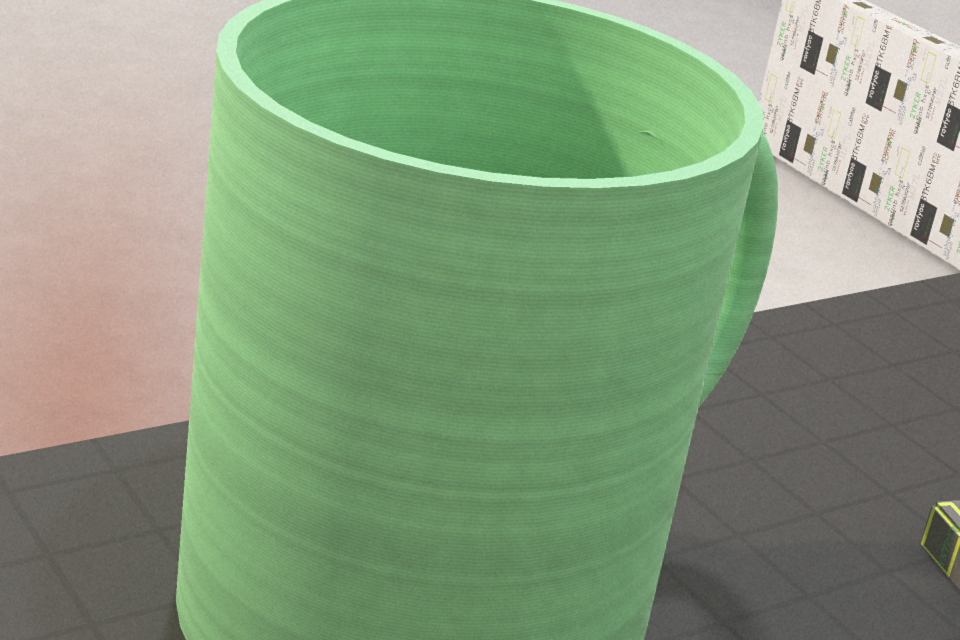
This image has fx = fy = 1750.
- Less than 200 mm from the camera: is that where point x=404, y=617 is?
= no
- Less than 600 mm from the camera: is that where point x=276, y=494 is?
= yes
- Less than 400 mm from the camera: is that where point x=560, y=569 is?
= yes
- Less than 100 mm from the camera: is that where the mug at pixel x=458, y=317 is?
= no
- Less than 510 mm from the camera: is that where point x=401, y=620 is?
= yes
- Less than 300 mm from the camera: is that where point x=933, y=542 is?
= no
